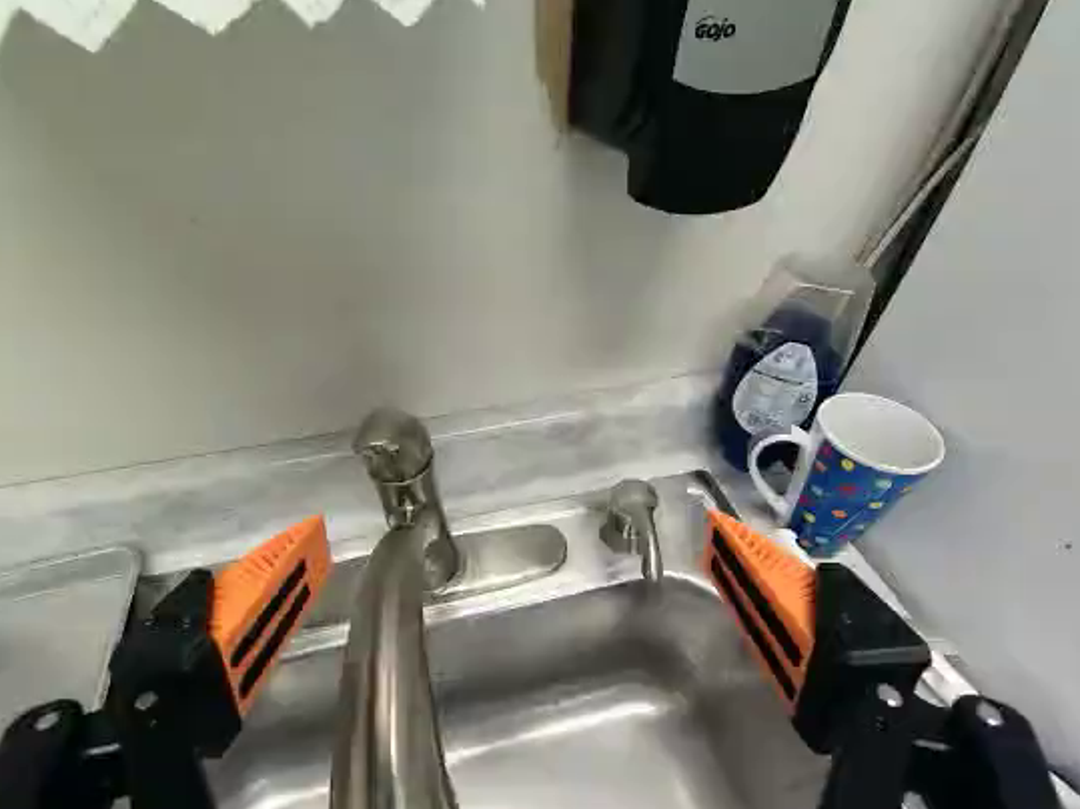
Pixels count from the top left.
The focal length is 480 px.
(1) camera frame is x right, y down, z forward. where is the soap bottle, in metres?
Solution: (0.229, -0.043, 0.401)
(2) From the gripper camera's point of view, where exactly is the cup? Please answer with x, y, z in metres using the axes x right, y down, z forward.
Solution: (0.278, 0.023, 0.371)
